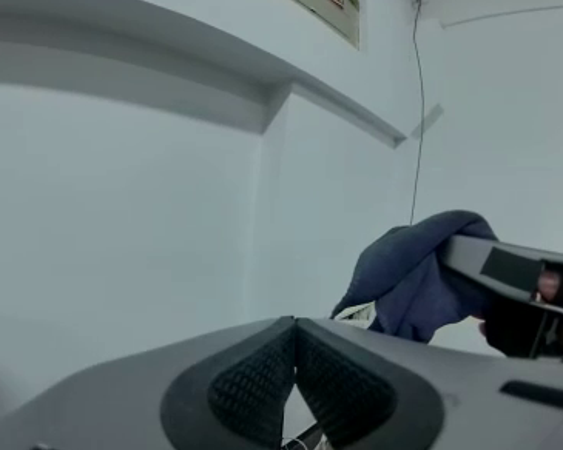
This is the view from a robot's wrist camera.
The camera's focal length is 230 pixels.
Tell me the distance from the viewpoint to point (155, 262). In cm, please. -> 55.1 centimeters
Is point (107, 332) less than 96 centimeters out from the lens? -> Yes
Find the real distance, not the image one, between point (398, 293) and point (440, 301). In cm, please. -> 3.4 centimeters
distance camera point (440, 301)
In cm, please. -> 15.0 centimeters
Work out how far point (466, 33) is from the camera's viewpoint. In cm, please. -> 69.4 centimeters
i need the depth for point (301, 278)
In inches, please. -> 28.8 inches
